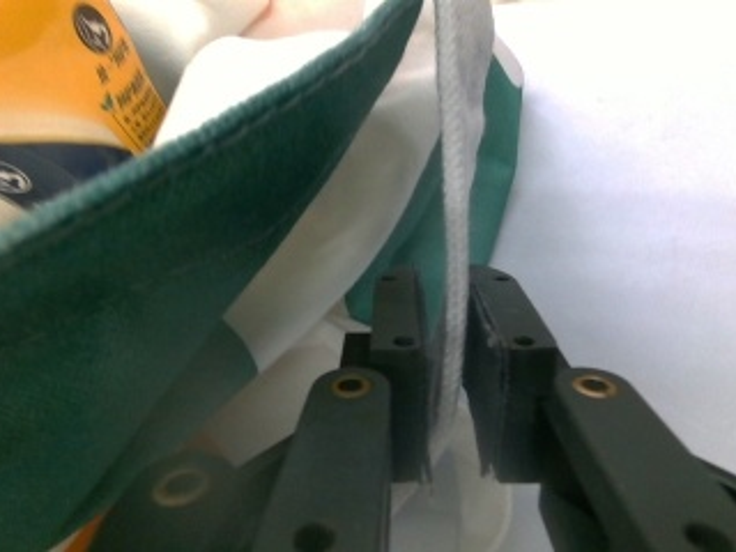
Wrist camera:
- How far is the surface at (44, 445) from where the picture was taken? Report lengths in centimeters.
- Around 6.1cm
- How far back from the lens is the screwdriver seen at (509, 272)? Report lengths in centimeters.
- No screwdriver in this image
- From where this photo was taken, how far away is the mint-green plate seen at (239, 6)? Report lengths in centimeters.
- No mint-green plate visible
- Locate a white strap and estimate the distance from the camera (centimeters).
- (454, 173), 7.8cm
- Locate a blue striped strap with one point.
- Not visible
